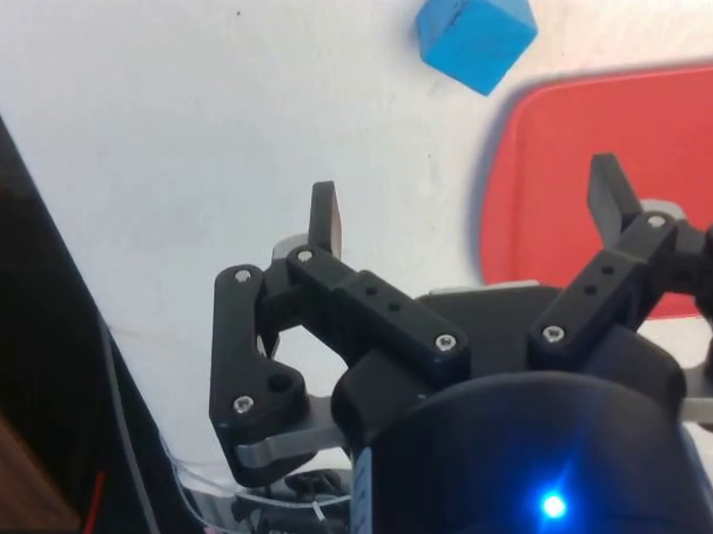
The point at (185,285) vs the point at (181,96), which is nearer the lens?
the point at (181,96)

What is the distance between the point at (544,62) and the point at (316,500), measured point to point?
approximately 645 mm

For this image, determine the depth of the point at (544,121).
approximately 508 mm

Find the distance between the point at (29,282) and the camera.
approximately 1467 mm

Which has the lower depth value, the point at (316,500) or the point at (544,62)?
the point at (544,62)

is the point at (201,205) closer than 700 mm to the camera
yes

distance the point at (185,285) and the point at (201,205)
approximately 99 mm

